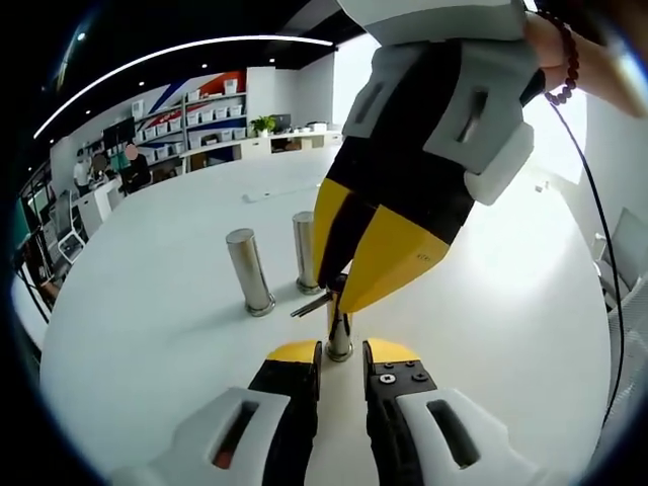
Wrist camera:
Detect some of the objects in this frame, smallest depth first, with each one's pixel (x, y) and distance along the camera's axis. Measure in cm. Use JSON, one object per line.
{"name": "silver metal cylinder", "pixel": [338, 347], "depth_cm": 11.7}
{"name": "silver metal cylinder", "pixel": [242, 248], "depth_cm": 12.4}
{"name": "silver metal cylinder", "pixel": [306, 282], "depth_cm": 17.4}
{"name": "green potted plant", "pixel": [262, 126], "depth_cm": 272.9}
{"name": "white storage bin", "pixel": [175, 124], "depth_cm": 304.2}
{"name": "computer monitor", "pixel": [282, 122], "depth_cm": 319.5}
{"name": "white storage bin", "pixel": [230, 85], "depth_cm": 335.9}
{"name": "white storage bin", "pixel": [195, 142], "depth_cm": 354.2}
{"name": "white storage bin", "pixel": [225, 135], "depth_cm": 388.5}
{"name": "white storage bin", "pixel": [240, 133], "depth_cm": 406.6}

